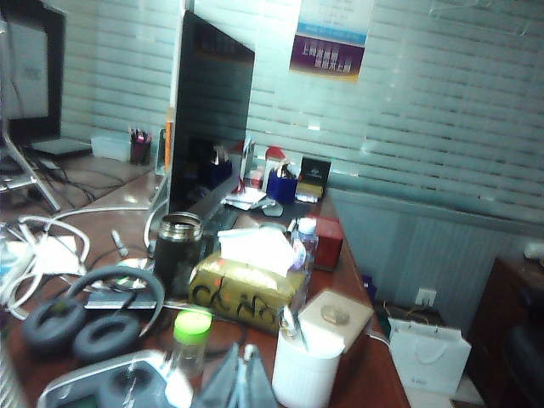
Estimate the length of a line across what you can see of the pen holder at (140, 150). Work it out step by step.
Actual size ~ 9.1 cm
Edge pixels: (139, 164), (140, 143)
Size in the image = sqrt((140 - 139)**2 + (164 - 143)**2) = 21 px
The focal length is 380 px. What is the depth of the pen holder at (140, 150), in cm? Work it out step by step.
Distance = focal length * actual size / size in the image = 380 * 9.1 / 21 = 164.7 cm
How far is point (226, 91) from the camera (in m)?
0.998
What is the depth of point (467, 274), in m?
1.867
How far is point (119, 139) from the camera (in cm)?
173.5
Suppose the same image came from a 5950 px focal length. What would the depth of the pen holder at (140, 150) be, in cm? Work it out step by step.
Distance = focal length * actual size / size in the image = 5950 * 9.1 / 21 = 2578.3 cm
